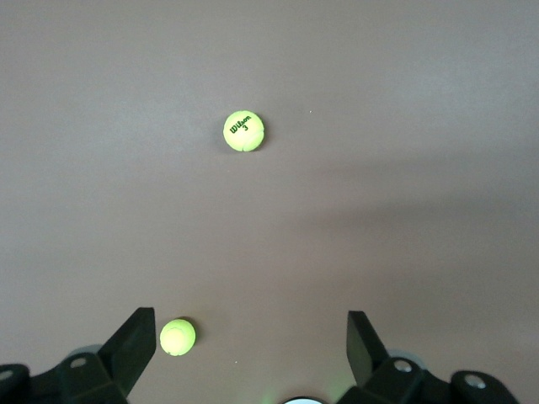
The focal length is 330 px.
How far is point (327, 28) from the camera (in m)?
0.56
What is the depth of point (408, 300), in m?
0.66
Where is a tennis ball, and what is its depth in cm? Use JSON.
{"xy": [244, 126], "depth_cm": 53.3}
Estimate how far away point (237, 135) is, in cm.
53.7
